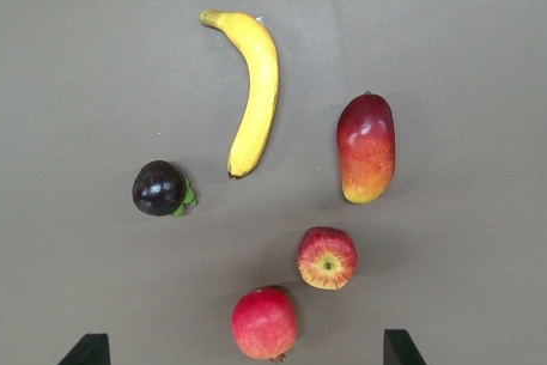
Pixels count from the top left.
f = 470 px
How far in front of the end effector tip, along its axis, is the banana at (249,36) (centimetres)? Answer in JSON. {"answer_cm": 35.6}
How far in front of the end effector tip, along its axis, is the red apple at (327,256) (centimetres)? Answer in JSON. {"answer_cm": 32.9}
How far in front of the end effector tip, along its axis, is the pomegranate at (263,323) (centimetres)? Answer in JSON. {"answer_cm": 33.7}
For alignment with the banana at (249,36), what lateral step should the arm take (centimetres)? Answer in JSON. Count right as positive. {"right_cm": -2.2}
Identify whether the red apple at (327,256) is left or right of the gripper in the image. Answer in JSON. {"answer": "right"}
